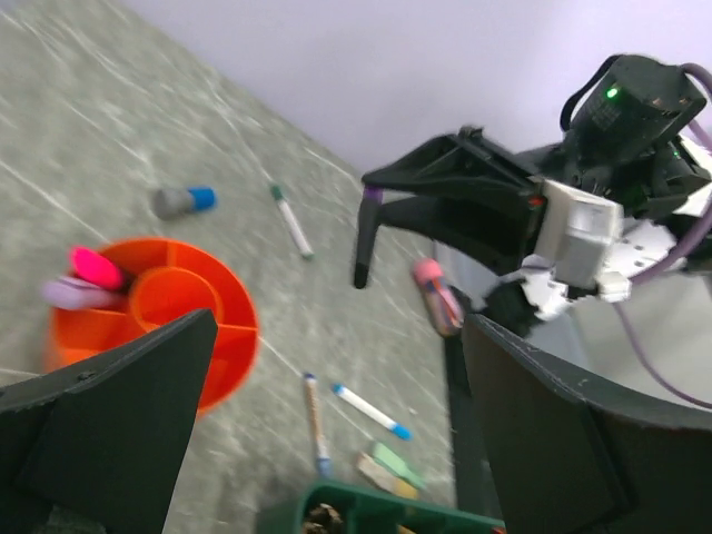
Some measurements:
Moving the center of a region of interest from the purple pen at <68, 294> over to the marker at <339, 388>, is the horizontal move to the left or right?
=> right
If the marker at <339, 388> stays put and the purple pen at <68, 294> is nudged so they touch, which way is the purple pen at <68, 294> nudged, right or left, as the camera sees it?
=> right
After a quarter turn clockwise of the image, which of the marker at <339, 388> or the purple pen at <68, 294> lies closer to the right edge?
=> the purple pen
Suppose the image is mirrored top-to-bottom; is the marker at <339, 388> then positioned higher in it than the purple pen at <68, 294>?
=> yes
